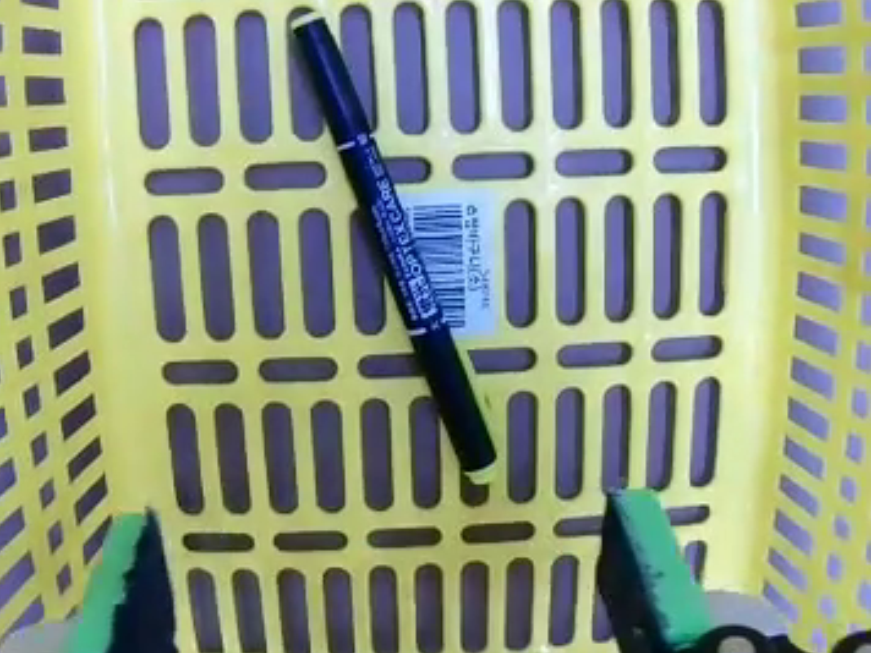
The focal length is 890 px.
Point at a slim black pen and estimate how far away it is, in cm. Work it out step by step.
Position in the image: (395, 240)
Opposite edges: (303, 12), (486, 473)
Size in the image = √((486 − 303)² + (473 − 12)²) = 496 px
Real size ≈ 13.3 cm
Distance from the camera = focal length × real size / size in the image = 890 × 13.3 / 496 = 23.9 cm
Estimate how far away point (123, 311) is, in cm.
23.9
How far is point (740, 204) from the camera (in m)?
0.232
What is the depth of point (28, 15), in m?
0.193
